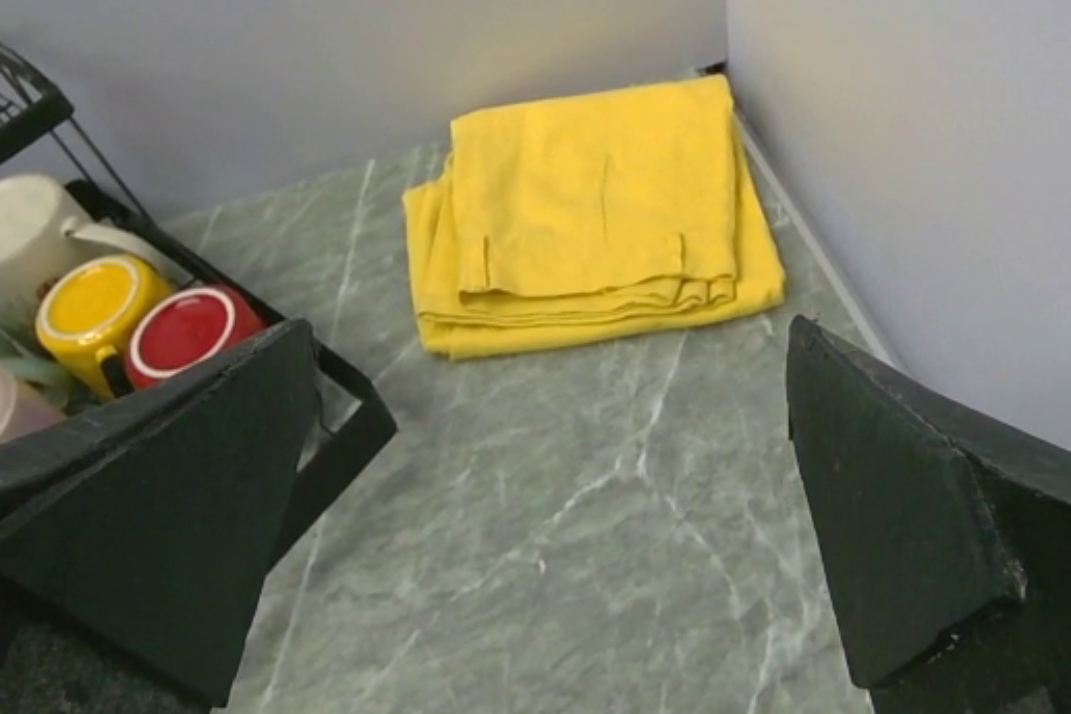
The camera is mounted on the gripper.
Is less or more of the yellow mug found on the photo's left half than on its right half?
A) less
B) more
B) more
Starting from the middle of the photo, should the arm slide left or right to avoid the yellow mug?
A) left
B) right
B) right
